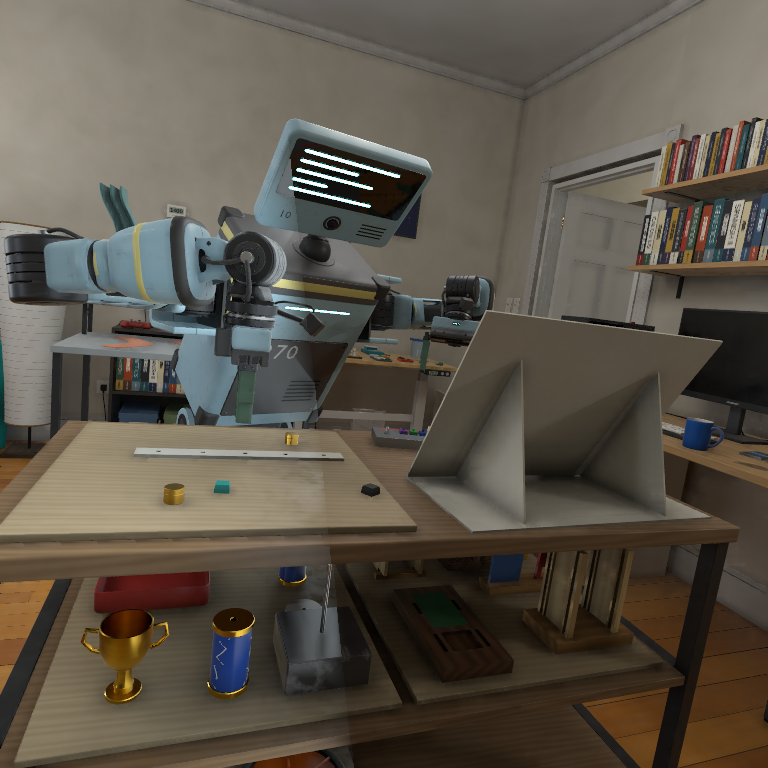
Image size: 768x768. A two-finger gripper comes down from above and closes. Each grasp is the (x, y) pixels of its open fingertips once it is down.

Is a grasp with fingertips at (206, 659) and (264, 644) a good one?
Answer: Yes

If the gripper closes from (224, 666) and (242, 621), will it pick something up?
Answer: Yes

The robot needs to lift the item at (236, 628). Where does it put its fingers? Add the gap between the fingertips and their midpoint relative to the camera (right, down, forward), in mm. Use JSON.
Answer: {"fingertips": [[201, 643], [261, 641]], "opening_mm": 71, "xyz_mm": [-188, 319, 651]}

